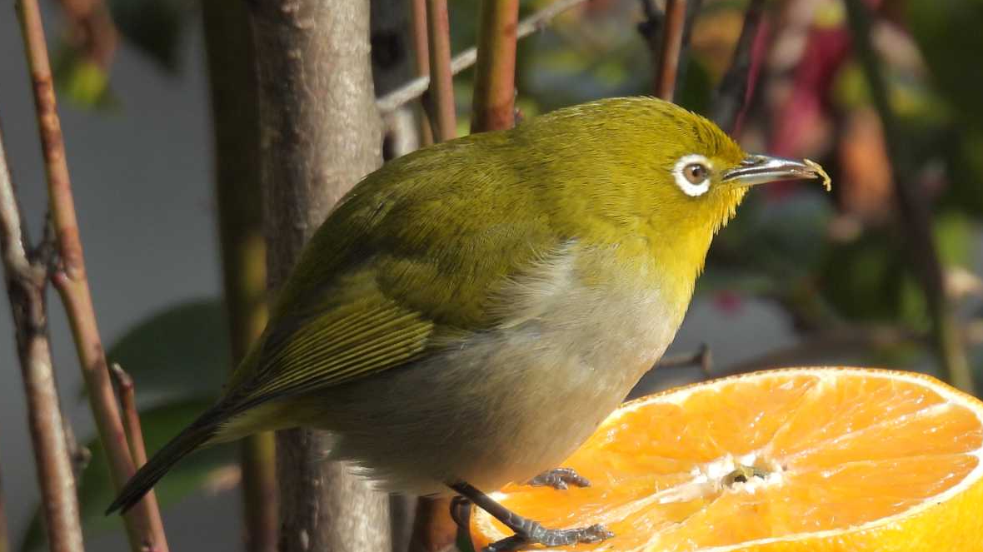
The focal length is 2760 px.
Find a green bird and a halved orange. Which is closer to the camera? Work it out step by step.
Green bird: at (490, 303), depth ≈ 39.4 cm
Halved orange: at (768, 546), depth ≈ 35.2 cm
Depths: 35.2 < 39.4
Closer to the camera: halved orange
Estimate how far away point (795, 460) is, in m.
0.403
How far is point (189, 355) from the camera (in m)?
0.499
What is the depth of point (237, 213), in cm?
42.2
